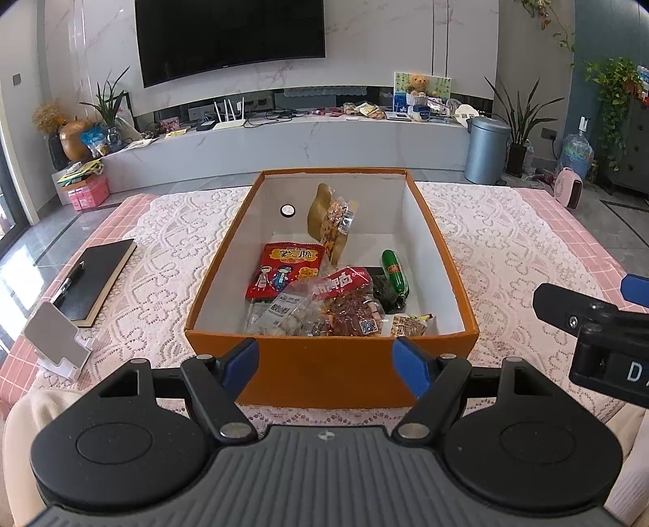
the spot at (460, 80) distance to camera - 1578 millimeters.
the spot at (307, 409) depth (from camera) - 259 millimeters.
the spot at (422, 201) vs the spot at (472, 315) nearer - The spot at (472, 315).
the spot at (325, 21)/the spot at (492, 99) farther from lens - The spot at (492, 99).
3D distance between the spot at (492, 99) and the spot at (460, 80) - 287 millimeters.
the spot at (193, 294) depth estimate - 380 millimeters.
